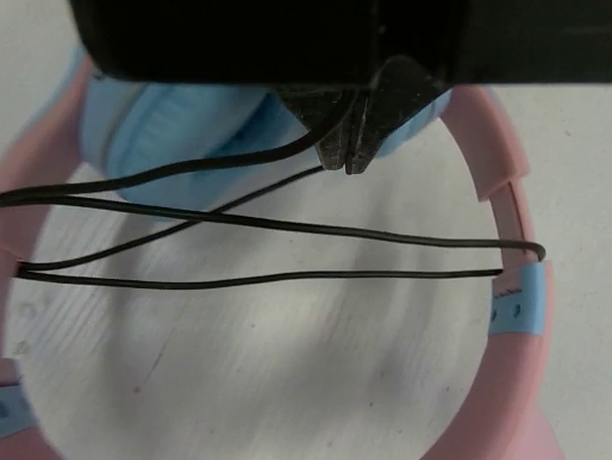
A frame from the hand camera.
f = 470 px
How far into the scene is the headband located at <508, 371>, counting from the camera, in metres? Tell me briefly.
Its depth is about 0.135 metres.
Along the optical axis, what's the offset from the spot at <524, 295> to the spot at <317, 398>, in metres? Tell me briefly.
The spot at <317, 398> sits 0.063 metres further back.
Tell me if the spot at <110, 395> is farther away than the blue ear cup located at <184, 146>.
Yes.
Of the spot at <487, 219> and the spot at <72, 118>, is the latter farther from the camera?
No.
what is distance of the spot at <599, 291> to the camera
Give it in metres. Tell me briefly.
Looks like 0.229 metres.
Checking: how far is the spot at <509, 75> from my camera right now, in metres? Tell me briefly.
0.032 metres from the camera.
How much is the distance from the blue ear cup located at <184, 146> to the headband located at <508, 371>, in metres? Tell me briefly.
About 0.116 metres apart.
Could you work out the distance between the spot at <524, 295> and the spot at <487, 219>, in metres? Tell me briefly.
About 0.095 metres apart.
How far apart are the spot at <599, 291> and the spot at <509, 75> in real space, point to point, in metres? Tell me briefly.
Around 0.243 metres, point to point.
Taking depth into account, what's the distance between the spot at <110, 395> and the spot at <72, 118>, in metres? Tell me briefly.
0.111 metres or so.
